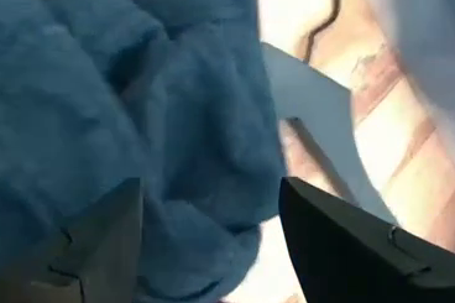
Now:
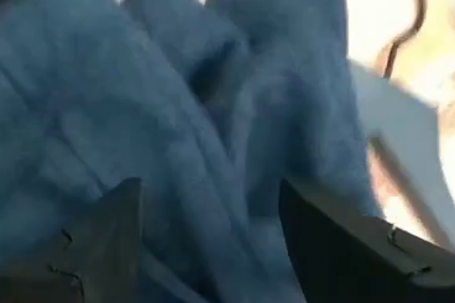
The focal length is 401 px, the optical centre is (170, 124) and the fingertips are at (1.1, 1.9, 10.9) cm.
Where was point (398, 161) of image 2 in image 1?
[314, 140]
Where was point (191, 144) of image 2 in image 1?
[109, 132]
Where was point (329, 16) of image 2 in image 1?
[241, 5]
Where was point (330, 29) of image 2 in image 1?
[242, 17]
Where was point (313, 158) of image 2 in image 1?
[226, 141]
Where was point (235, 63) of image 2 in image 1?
[153, 52]
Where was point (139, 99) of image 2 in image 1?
[57, 90]
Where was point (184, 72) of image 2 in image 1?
[101, 63]
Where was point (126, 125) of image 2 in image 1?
[46, 116]
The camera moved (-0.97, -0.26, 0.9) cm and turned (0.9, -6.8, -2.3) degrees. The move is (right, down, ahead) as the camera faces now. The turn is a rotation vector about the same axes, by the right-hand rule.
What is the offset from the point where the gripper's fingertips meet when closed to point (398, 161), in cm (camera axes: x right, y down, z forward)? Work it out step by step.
Match in image 1: (314, 140)
Lens distortion: small, but the point shifts too little to triangulate reliably
Depth by eye: about 21.1 cm
Right of the camera = (x - centre x) * depth / focal length = (398 - 170) * 21.1 / 401 = 12.0 cm
Down from the camera = (y - centre y) * depth / focal length = (161 - 124) * 21.1 / 401 = 1.9 cm
From the fingertips = (right, down, depth) - fingertips = (12.0, 1.9, 21.1) - (1.1, 1.9, 10.9) = (10.9, 0.0, 10.2) cm
Between the fingers? no
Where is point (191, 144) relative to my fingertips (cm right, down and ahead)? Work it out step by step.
Match in image 1: (109, 132)
Lens distortion: small
Without the rotation = (109, 132) rotated by (-0.9, 6.8, 2.3) degrees = (157, 137)
Parallax in x = 157 - 191 = -34 px
Pixels from centre = 157 - 170 = -13 px
Depth = (focal length * move right - pixels from centre * move ahead) / parallax = (401 * (-0.97) - (-13) * 0.9) / (-34) = (-388.97 - (-11.7)) / (-34) = -377.27 / (-34) = 11.1 cm
Right of the camera = (x - centre x) * depth / focal length = (191 - 170) * 11.1 / 401 = 0.6 cm
Down from the camera = (y - centre y) * depth / focal length = (144 - 124) * 11.1 / 401 = 0.6 cm
From the fingertips = (right, down, depth) - fingertips = (0.6, 0.6, 11.1) - (1.1, 1.9, 10.9) = (-0.5, -1.3, 0.2) cm
Between the fingers? maybe
